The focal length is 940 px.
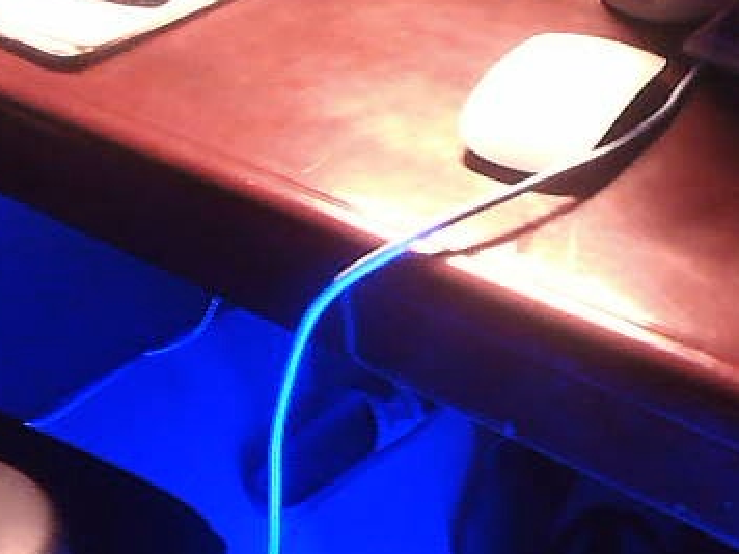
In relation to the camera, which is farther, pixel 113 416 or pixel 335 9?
pixel 113 416

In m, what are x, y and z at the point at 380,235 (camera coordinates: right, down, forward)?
(0.004, -0.014, 0.327)

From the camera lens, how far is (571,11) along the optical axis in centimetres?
46.4

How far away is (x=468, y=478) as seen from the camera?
3.793 ft

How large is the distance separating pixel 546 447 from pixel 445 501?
0.862m

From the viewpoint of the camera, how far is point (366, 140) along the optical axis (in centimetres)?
37.5

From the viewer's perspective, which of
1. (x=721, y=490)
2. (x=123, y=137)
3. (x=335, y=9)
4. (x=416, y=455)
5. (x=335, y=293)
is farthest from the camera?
(x=416, y=455)

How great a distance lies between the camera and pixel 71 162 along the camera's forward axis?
0.407 m

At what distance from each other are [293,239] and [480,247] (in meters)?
0.071

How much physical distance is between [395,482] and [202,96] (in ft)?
2.795

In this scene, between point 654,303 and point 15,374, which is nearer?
point 654,303

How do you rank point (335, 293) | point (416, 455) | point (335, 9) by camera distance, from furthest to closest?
point (416, 455) → point (335, 9) → point (335, 293)

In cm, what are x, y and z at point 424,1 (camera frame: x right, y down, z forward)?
(2.8, -14.1, 47.7)

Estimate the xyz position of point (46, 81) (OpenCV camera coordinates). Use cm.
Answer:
(-13.9, -8.5, 41.9)

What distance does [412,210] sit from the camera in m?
0.336

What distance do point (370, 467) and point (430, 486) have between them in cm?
8.1

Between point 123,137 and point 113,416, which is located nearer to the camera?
point 123,137

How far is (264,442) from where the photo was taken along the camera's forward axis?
1234 mm

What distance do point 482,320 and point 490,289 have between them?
1.2cm

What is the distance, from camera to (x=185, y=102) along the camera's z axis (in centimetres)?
40.2

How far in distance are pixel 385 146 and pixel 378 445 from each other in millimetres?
893

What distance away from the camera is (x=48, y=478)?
57.5 centimetres

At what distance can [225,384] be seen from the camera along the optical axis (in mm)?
1315
